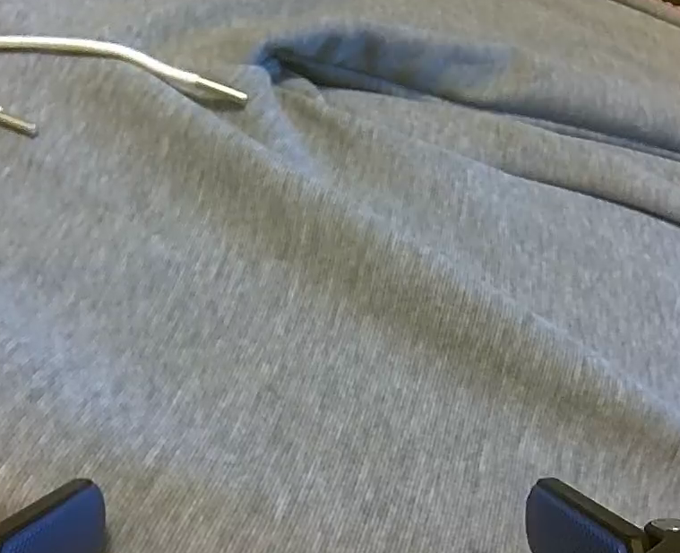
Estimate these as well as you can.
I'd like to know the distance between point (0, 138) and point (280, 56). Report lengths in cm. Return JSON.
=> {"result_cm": 12.6}
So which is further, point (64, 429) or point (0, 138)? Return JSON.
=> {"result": "point (0, 138)"}
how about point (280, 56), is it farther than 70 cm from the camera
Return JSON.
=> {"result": false}
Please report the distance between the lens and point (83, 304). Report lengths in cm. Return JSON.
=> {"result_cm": 18.5}
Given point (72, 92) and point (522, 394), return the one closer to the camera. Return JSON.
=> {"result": "point (522, 394)"}
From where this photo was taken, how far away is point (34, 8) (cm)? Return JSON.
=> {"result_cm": 29.9}
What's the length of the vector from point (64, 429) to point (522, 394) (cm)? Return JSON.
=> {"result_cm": 12.2}
